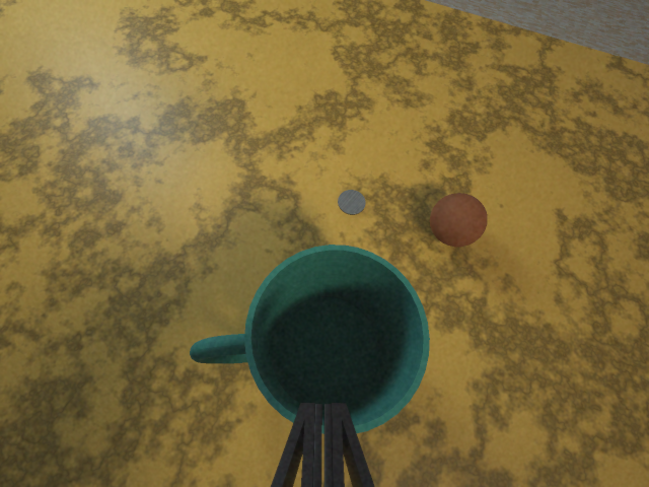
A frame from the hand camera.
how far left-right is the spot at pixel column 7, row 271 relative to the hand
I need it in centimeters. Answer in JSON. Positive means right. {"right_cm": -25}
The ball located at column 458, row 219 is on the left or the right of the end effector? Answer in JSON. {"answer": "right"}
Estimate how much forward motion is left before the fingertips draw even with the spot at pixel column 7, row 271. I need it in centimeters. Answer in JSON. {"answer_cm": 15}
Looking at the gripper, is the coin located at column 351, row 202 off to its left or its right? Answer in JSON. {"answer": "right"}
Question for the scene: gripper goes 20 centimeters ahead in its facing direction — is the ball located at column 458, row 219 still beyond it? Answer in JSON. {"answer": false}
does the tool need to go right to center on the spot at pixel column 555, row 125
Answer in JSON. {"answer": true}
